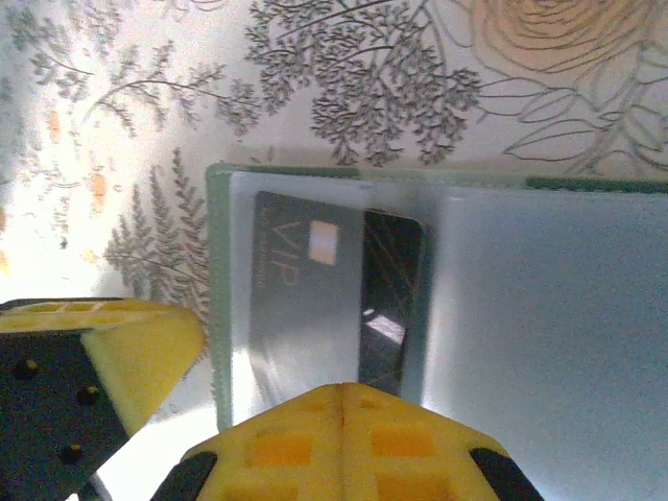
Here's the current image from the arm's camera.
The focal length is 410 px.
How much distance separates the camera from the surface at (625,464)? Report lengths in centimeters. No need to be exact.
8 cm.
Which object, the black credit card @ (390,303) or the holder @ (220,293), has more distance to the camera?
The holder.
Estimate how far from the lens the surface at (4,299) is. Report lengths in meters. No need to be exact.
0.34 m.
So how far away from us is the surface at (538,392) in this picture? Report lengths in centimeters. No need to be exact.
9 cm.
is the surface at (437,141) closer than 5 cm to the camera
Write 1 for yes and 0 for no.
0
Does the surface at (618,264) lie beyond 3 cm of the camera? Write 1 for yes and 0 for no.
1
